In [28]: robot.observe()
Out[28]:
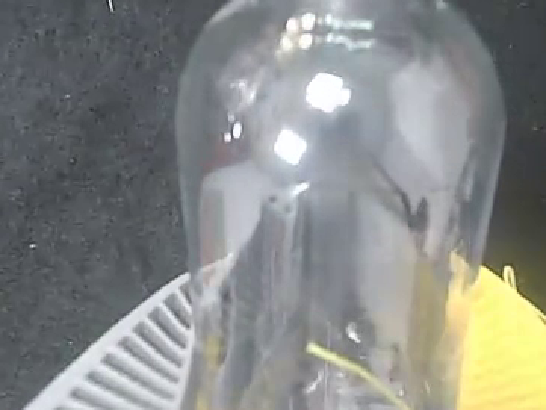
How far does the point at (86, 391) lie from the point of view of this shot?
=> Approximately 9.6 centimetres
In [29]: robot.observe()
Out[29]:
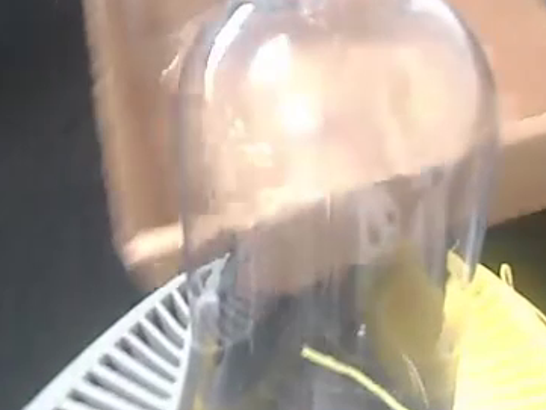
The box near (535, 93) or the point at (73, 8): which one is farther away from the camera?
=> The point at (73, 8)
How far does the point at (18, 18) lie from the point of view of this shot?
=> Approximately 39.5 centimetres
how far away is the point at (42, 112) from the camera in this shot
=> Approximately 34.7 centimetres
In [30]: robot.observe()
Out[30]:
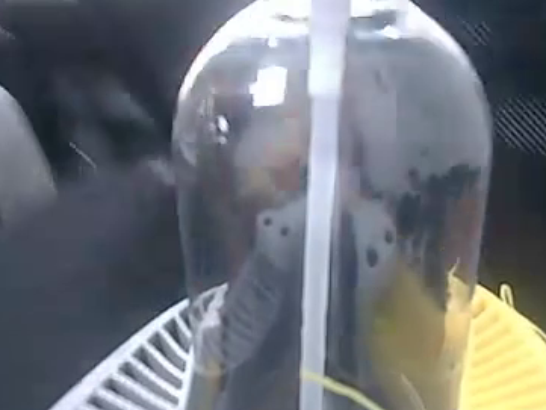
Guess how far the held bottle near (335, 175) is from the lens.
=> Approximately 7.8 centimetres
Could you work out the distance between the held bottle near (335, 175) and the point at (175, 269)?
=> Approximately 42.6 centimetres
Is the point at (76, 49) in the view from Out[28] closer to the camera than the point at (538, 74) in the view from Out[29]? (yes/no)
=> Yes
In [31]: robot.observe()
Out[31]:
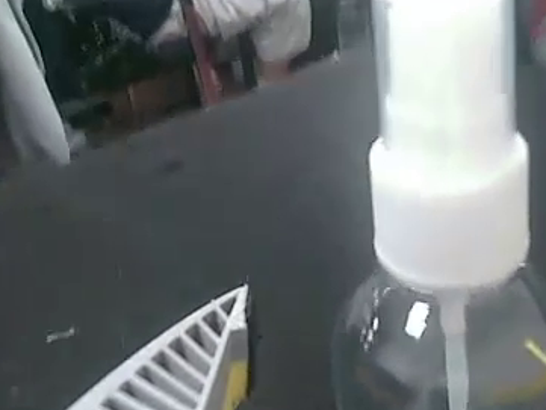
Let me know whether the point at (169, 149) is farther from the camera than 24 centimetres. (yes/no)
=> Yes
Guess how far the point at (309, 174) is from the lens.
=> Approximately 38.2 centimetres
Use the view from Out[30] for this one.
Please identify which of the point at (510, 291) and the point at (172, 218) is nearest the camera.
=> The point at (510, 291)
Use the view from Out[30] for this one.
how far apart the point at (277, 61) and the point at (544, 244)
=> Approximately 42.8 centimetres
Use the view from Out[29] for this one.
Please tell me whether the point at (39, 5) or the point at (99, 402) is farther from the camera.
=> The point at (39, 5)
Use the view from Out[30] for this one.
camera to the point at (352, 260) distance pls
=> Approximately 8.2 centimetres
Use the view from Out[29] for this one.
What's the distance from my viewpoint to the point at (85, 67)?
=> Approximately 36.3 centimetres
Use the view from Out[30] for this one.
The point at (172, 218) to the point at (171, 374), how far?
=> Approximately 48.2 centimetres
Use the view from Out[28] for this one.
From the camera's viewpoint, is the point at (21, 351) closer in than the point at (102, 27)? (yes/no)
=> No
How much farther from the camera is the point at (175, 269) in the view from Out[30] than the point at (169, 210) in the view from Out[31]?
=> 13.0 centimetres
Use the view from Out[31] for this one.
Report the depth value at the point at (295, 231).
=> Approximately 33.1 centimetres
